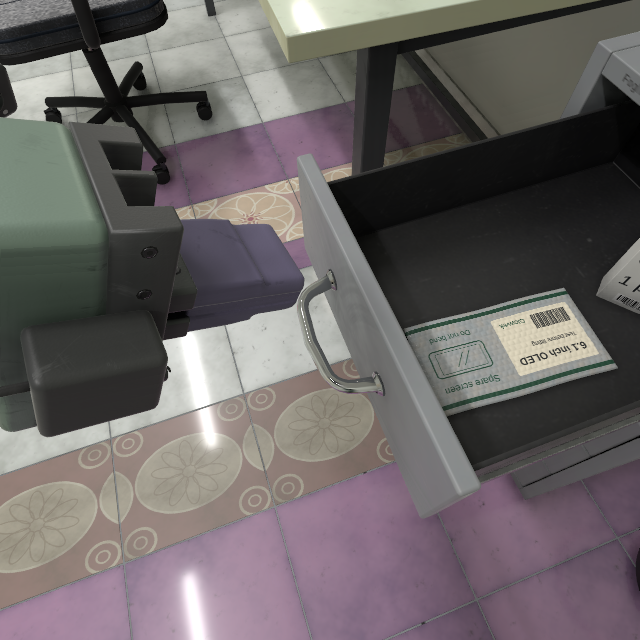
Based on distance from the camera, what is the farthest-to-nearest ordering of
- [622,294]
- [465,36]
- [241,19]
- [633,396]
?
[241,19]
[465,36]
[622,294]
[633,396]

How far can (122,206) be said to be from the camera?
0.392 ft

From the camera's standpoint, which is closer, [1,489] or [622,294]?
[622,294]

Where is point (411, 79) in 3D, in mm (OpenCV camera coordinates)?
(342, -899, 1621)

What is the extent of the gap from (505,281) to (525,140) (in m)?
0.152

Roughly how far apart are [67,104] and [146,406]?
1.693 meters

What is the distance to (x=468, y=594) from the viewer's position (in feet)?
2.662

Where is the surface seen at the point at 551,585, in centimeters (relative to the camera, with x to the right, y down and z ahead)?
(43.5, 49.9, 81.5)

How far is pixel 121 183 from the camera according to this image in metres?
0.130

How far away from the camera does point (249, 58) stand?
1721mm

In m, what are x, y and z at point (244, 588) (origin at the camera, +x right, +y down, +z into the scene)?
(-0.144, 0.512, 0.826)

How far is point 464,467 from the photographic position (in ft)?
0.847

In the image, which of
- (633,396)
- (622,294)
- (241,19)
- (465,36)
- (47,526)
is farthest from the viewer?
(241,19)

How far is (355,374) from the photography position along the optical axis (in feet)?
3.405

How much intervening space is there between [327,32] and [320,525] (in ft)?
2.726

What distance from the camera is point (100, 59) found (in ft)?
4.154

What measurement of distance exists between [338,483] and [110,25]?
1182 mm

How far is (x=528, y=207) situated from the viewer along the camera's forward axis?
1.706 feet

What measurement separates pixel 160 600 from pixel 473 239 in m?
0.849

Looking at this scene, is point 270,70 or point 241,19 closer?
point 270,70

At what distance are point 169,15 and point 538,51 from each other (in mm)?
1609

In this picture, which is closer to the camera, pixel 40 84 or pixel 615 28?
pixel 615 28

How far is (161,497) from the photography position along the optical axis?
35.90 inches
